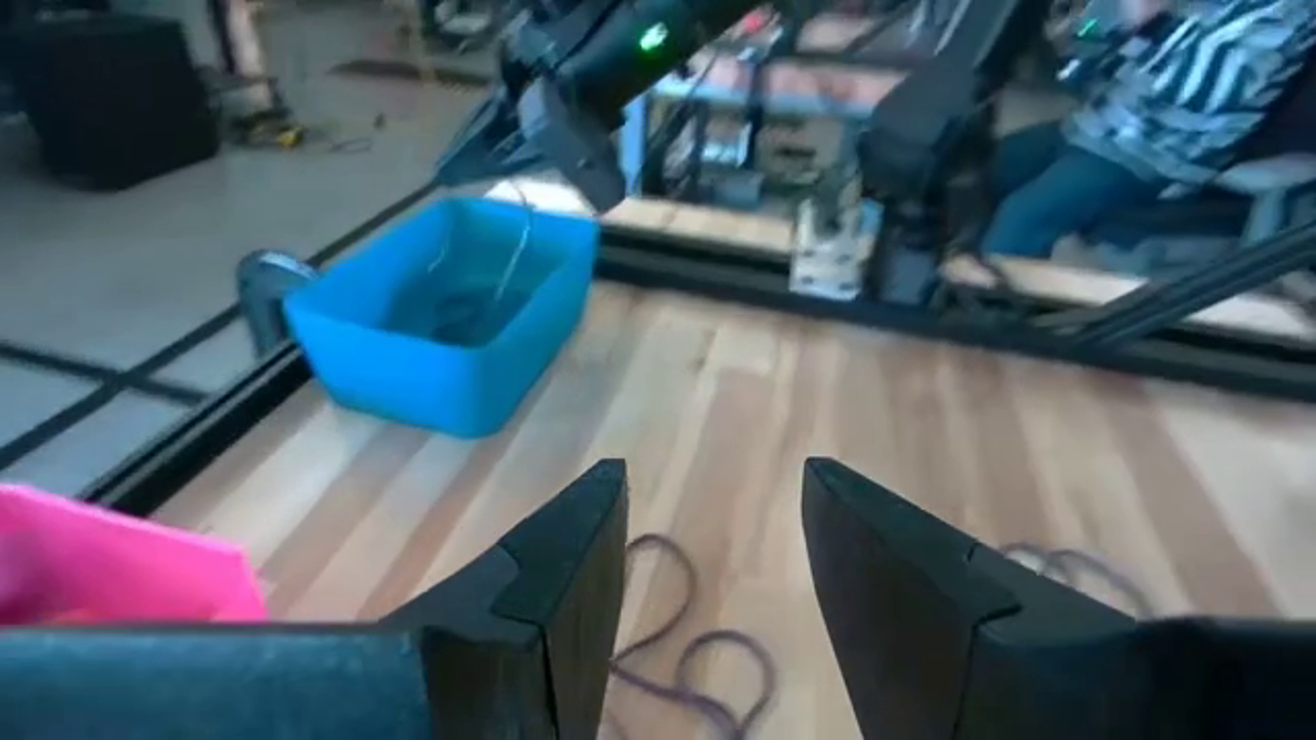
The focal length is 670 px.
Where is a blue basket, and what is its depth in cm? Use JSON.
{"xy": [432, 358], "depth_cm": 34.0}
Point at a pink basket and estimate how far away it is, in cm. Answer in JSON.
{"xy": [103, 566], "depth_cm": 24.5}
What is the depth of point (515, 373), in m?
0.381
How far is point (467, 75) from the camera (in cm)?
458.6
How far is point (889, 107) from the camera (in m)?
0.448
